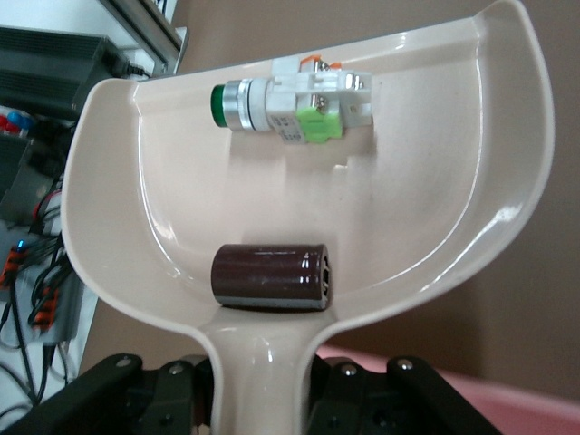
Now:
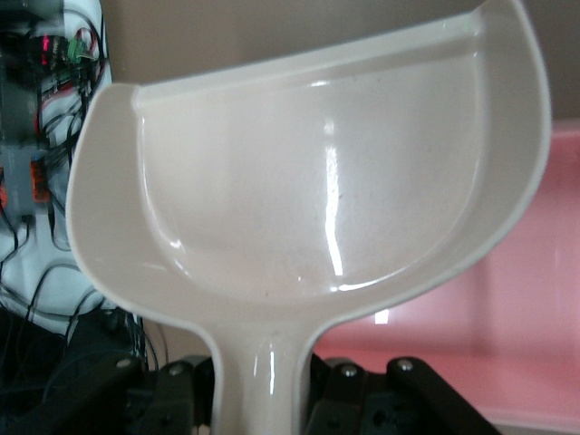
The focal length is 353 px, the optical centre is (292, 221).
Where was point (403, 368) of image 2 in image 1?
on the gripper
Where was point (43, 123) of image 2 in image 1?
[47, 209]
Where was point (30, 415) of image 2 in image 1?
on the gripper
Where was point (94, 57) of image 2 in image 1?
hidden
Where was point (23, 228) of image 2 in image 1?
out of view
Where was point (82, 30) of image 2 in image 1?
hidden
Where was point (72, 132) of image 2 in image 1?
hidden
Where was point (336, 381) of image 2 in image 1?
on the gripper
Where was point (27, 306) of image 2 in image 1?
out of view
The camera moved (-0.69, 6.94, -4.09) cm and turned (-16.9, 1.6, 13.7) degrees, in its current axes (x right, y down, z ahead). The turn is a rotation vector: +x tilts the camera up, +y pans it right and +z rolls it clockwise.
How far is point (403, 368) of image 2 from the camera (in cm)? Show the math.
Match in image 1: it moves with the camera, so can't triangulate
Estimated depth ≈ 11.3 cm
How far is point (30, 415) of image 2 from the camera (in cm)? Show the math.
Match in image 1: it moves with the camera, so can't triangulate
Estimated depth ≈ 9.4 cm
